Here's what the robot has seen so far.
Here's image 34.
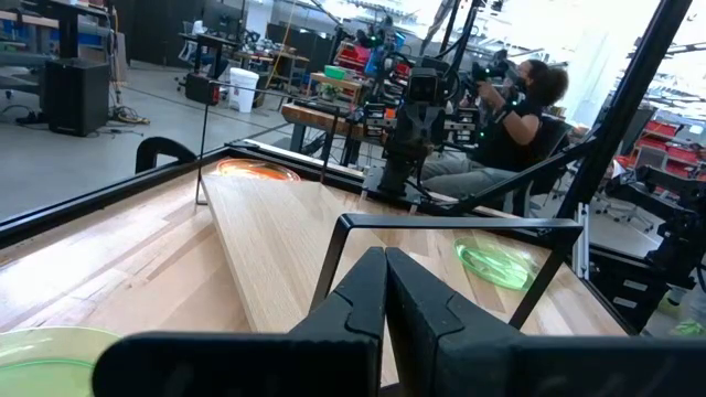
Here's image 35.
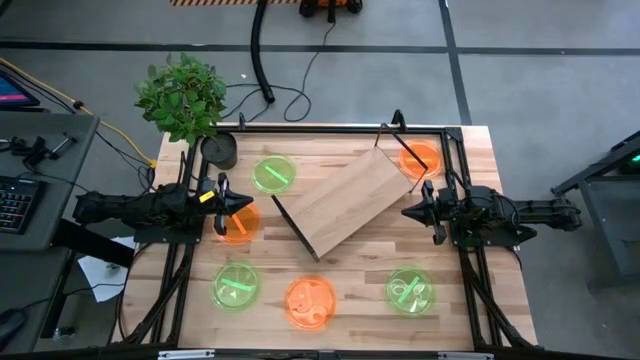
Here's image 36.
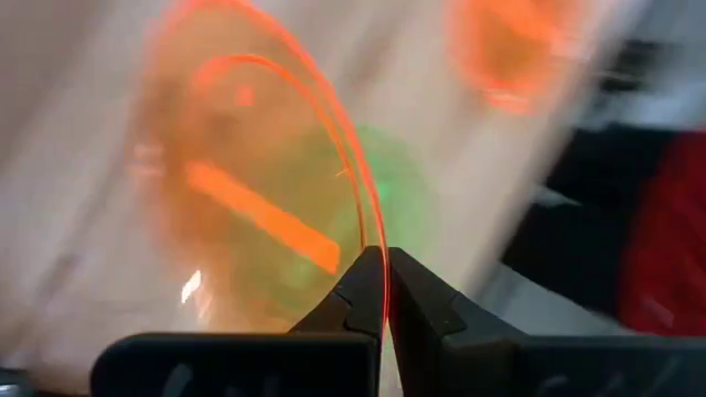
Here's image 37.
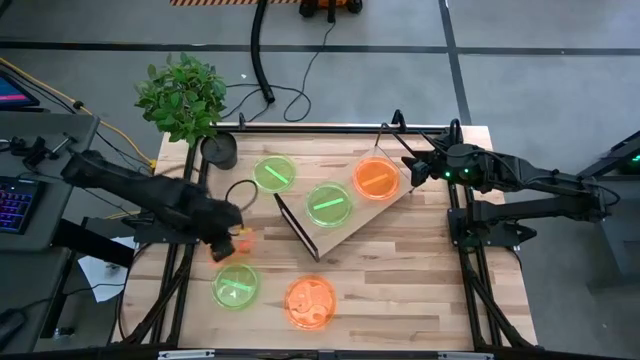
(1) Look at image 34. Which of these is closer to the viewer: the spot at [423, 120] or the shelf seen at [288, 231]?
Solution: shelf seen at [288, 231]
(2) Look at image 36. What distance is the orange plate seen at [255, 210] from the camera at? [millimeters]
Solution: 236
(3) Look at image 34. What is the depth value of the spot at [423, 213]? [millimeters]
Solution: 738
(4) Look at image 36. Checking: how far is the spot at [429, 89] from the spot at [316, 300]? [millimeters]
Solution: 188
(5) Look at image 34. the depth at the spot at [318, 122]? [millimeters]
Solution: 1683
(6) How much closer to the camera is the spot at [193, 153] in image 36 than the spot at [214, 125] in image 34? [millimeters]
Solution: 3863
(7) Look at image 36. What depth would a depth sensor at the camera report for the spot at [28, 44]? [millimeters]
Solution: 159
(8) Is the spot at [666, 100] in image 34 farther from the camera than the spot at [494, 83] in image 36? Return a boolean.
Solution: True
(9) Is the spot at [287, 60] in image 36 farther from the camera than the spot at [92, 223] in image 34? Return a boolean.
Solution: False
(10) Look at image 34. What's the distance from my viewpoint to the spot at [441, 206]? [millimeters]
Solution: 731
